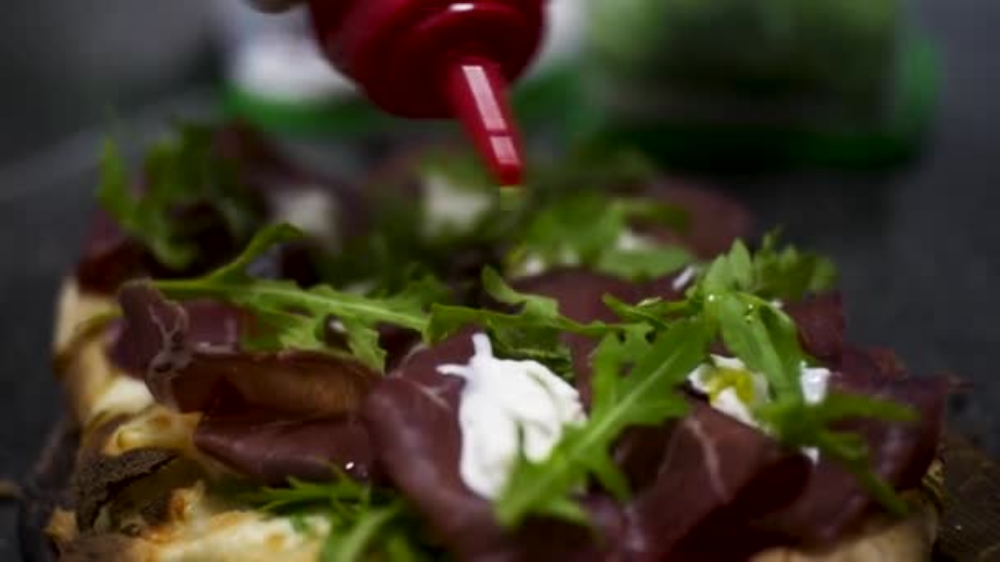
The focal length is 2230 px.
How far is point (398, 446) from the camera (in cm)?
57.9
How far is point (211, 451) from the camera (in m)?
0.627
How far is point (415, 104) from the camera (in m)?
0.691
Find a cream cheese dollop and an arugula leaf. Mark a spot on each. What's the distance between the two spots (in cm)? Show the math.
Cream cheese dollop: pixel (509, 414), depth ≈ 58.1 cm
Arugula leaf: pixel (308, 304), depth ≈ 67.1 cm
Gap across the image ≈ 6.6 cm
Depth gap = 67.1 - 58.1 = 9.0 cm
Straight-line distance = √(gap across the image² + depth gap²) = √(6.6² + 9.0²) = 11.2 cm
